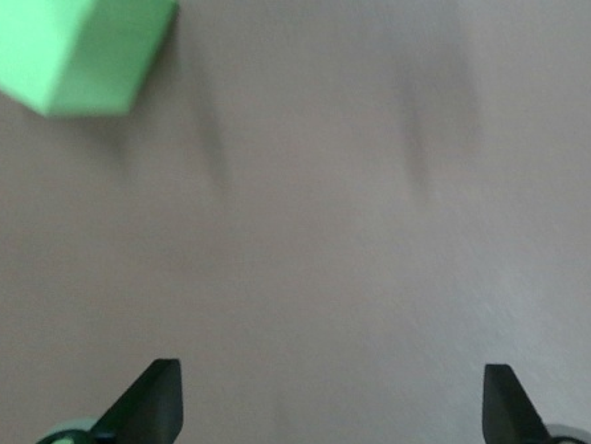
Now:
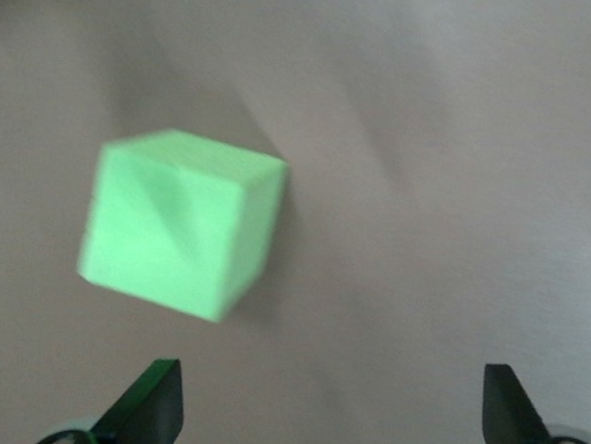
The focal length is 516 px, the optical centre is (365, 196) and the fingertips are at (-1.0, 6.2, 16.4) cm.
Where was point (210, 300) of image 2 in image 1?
[43, 86]
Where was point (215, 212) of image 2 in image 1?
out of view
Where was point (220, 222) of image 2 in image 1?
[73, 0]
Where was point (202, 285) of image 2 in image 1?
[38, 68]
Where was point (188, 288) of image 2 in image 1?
[23, 68]
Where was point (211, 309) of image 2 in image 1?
[42, 96]
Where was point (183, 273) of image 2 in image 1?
[20, 50]
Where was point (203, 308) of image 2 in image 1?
[34, 93]
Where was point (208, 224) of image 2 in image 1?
[59, 0]
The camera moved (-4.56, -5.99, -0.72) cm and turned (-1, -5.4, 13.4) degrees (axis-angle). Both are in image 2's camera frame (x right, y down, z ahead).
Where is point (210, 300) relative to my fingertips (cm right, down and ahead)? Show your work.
In image 1: (43, 86)
Lens distortion: small
With the camera's turn undone = (43, 86) rotated by (1, 5.4, -13.4) degrees = (89, 151)
Parallax in y = 151 - 300 = -149 px
Pixels from centre = 151 - 196 = -45 px
Depth = (focal length · move down - pixels from centre · move ahead) / parallax = (516 · (-5.99) - (-45) · (-0.72)) / (-149) = (-3090.84 - 32.4) / (-149) = -3123.24 / (-149) = 21.0 cm
Right of the camera = (x - centre x) · depth / focal length = (210 - 365) · 21.0 / 516 = -6.3 cm
Down from the camera = (y - centre y) · depth / focal length = (300 - 196) · 21.0 / 516 = 4.2 cm
From the fingertips = (right, down, depth) - fingertips = (-6.3, 4.2, 21.0) - (-1.0, 6.2, 16.4) = (-5.3, -2.0, 4.6) cm
Would closing now pinch that exact spot? no
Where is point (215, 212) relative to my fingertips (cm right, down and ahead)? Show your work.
In image 1: out of view, so can't triangulate
Estimated depth ≈ 20.0 cm
Right of the camera = (x - centre x) · depth / focal length = (215 - 365) · 20.0 / 516 = -5.8 cm
Down from the camera = (y - centre y) · depth / focal length = (212 - 196) · 20.0 / 516 = 0.6 cm
From the fingertips = (right, down, depth) - fingertips = (-5.8, 0.6, 20.0) - (-1.0, 6.2, 16.4) = (-4.8, -5.6, 3.6) cm
Would closing now pinch that exact spot? no
